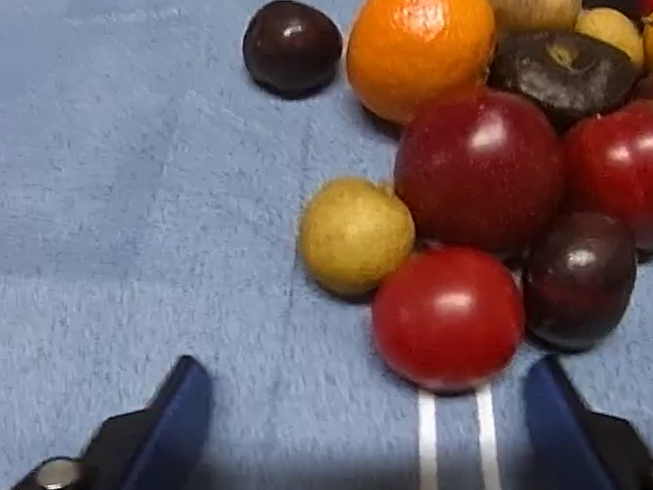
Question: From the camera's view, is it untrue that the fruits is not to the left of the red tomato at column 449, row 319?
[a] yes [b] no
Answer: b

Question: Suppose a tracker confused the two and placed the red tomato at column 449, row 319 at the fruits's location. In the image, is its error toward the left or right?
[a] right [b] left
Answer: a

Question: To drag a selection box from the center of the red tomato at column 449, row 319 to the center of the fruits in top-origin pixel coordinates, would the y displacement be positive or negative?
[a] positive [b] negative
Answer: b

